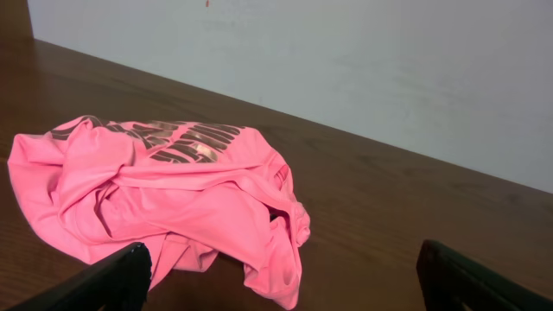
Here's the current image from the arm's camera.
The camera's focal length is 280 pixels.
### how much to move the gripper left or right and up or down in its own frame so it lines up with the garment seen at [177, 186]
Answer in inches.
Left by 4.3 inches, down by 3.5 inches

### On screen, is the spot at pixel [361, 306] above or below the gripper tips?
Below

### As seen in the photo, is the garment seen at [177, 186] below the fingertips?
No

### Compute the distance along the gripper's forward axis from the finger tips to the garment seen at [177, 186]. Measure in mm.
Around 184 millimetres

